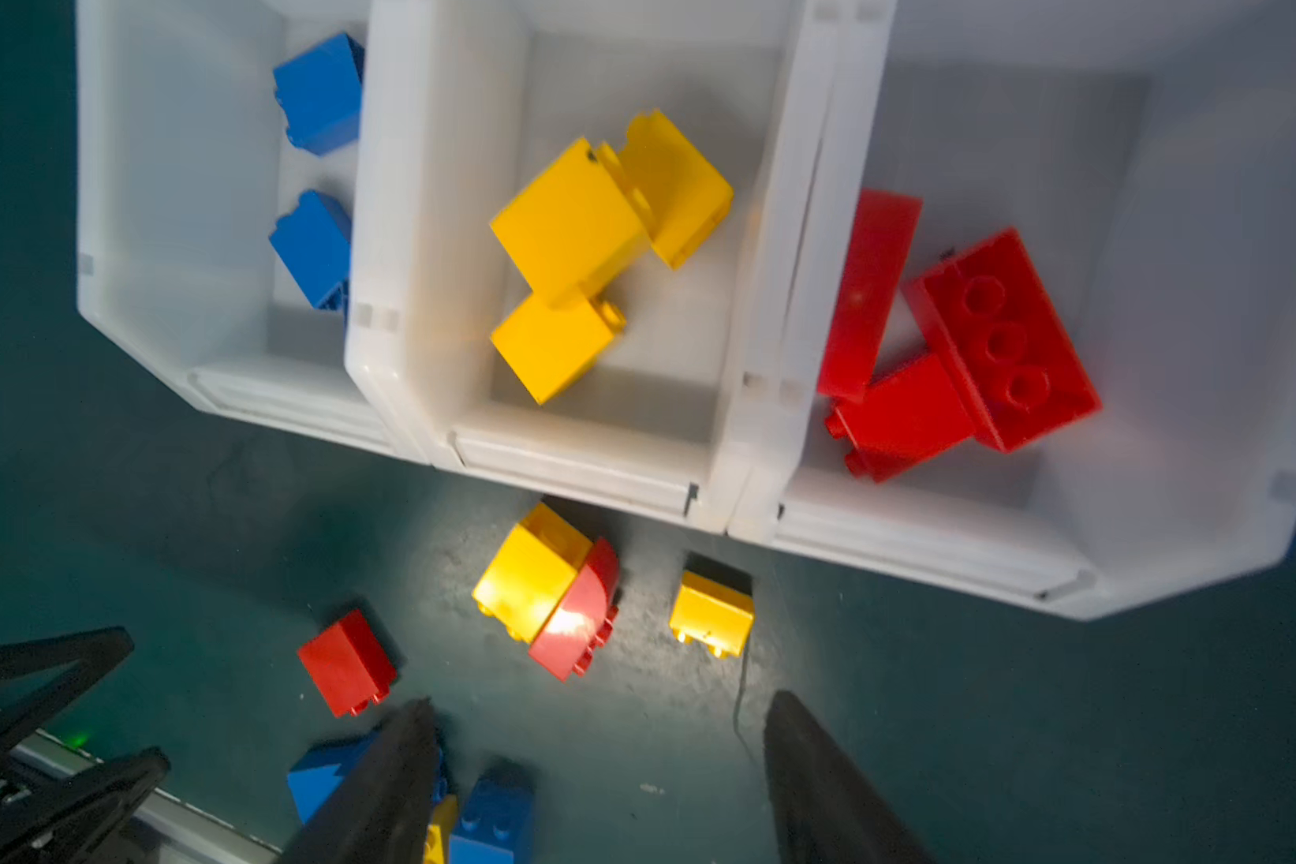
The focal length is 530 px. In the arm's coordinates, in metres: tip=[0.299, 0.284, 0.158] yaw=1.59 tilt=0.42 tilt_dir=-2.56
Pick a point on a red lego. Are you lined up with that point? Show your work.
Red lego: at (981, 304)
Where the gripper would land: (657, 513)
Gap right in the image ≈ 0.110 m
Gap up in the image ≈ 0.080 m
Image right, in the arm's axes = (cos(yaw), sin(yaw)) = (cos(1.59), sin(1.59)) = (-0.019, 1.000)
Image up, in the arm's axes = (-sin(yaw), cos(yaw)) = (-1.000, -0.019)
Move = gap right × image right + gap up × image up = 0.110 × (-0.019, 1.000) + 0.080 × (-1.000, -0.019) = (-0.082, 0.108) m
New position = tip + move = (0.299, 0.284) + (-0.082, 0.108) = (0.217, 0.392) m
Distance to move = √((-0.082)² + 0.108²) = 0.136 m
Lined up (within 0.02 m)? 0.136 ≥ 0.02, so no
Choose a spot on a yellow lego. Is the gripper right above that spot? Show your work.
Yellow lego: at (529, 576)
Where the gripper would land: (657, 513)
Gap right in the image ≈ -0.050 m
Gap up in the image ≈ -0.021 m
Image right, in the arm's axes = (cos(yaw), sin(yaw)) = (cos(1.59), sin(1.59)) = (-0.019, 1.000)
Image up, in the arm's axes = (-sin(yaw), cos(yaw)) = (-1.000, -0.019)
Move = gap right × image right + gap up × image up = -0.050 × (-0.019, 1.000) + (-0.021) × (-1.000, -0.019) = (0.022, -0.050) m
New position = tip + move = (0.299, 0.284) + (0.022, -0.050) = (0.321, 0.234) m
Distance to move = √(0.022² + (-0.050)²) = 0.055 m
Lined up (within 0.02 m)? 0.055 ≥ 0.02, so no
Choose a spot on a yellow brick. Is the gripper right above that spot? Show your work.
Yellow brick: at (550, 339)
Where the gripper would land: (657, 513)
Gap right in the image ≈ -0.039 m
Gap up in the image ≈ 0.070 m
Image right, in the arm's axes = (cos(yaw), sin(yaw)) = (cos(1.59), sin(1.59)) = (-0.019, 1.000)
Image up, in the arm's axes = (-sin(yaw), cos(yaw)) = (-1.000, -0.019)
Move = gap right × image right + gap up × image up = -0.039 × (-0.019, 1.000) + 0.070 × (-1.000, -0.019) = (-0.069, -0.040) m
New position = tip + move = (0.299, 0.284) + (-0.069, -0.040) = (0.230, 0.244) m
Distance to move = √((-0.069)² + (-0.040)²) = 0.080 m
Lined up (within 0.02 m)? 0.080 ≥ 0.02, so no
